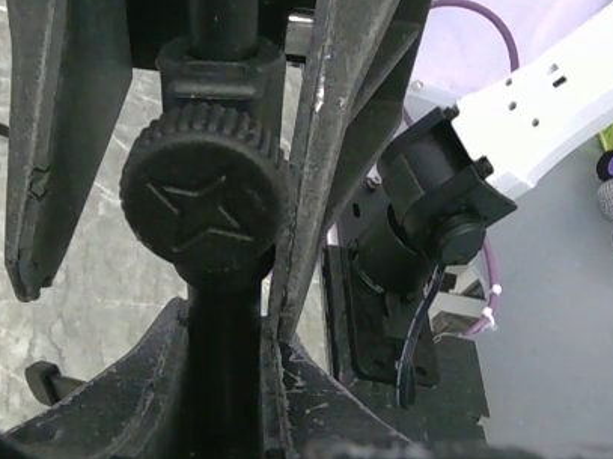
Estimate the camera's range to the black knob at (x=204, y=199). 93mm.
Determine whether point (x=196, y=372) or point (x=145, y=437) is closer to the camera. Point (x=145, y=437).
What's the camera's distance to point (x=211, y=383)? 114mm.
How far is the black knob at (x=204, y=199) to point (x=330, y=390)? 33mm.
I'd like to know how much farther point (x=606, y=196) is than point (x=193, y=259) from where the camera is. 628mm.
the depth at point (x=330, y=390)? 95mm.
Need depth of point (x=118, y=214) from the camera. 475mm.
